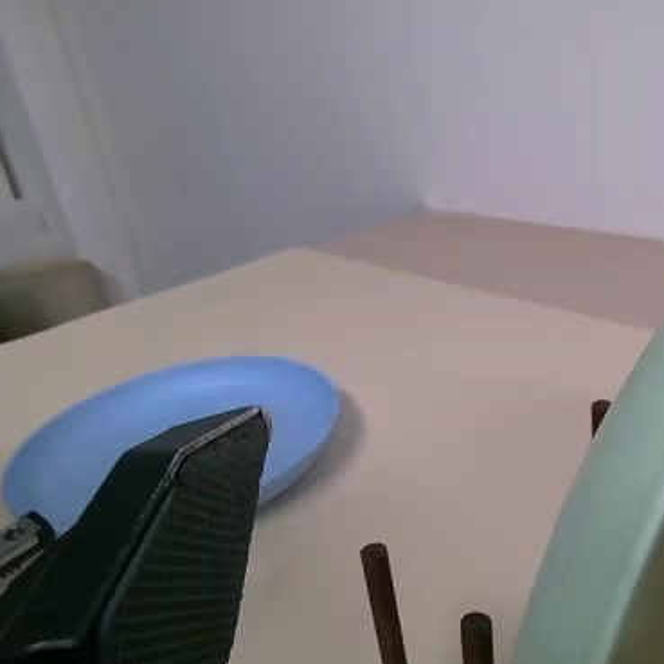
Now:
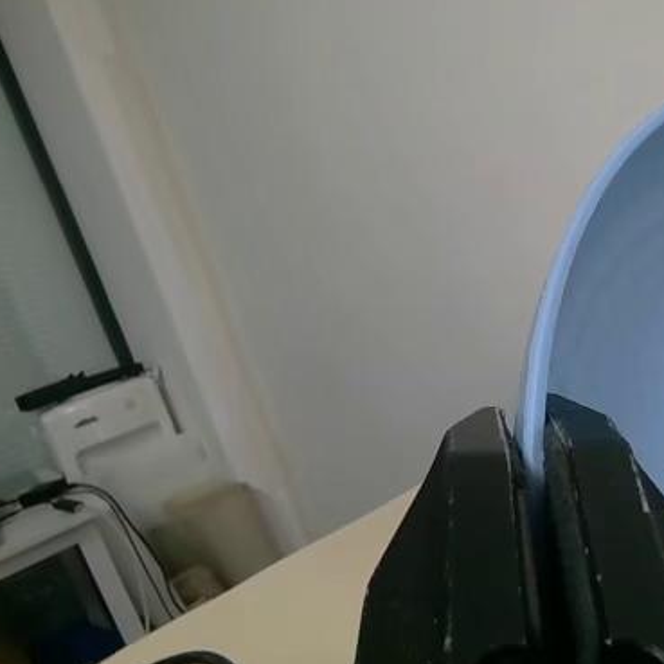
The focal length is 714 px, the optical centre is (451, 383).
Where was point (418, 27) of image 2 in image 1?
out of view
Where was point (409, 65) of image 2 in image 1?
out of view
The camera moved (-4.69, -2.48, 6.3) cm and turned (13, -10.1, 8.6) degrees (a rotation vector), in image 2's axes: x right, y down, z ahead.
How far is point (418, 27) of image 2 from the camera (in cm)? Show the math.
Same point in image 1: out of view, so can't triangulate
Depth ~ 81.4 cm
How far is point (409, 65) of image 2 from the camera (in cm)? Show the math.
Same point in image 1: out of view, so can't triangulate
Depth ~ 84.3 cm
